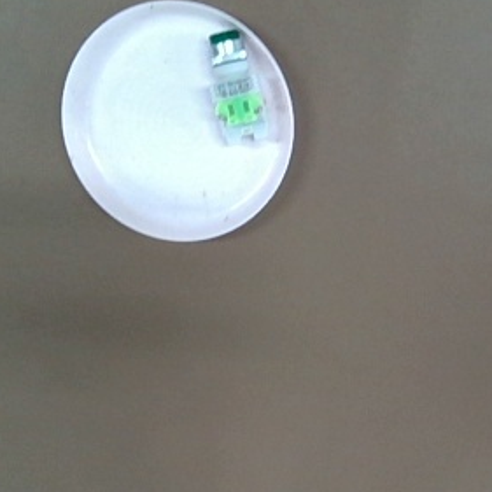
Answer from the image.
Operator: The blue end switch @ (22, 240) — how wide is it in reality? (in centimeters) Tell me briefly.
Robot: This photo doesn't show any blue end switch.
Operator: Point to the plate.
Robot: (146, 128)
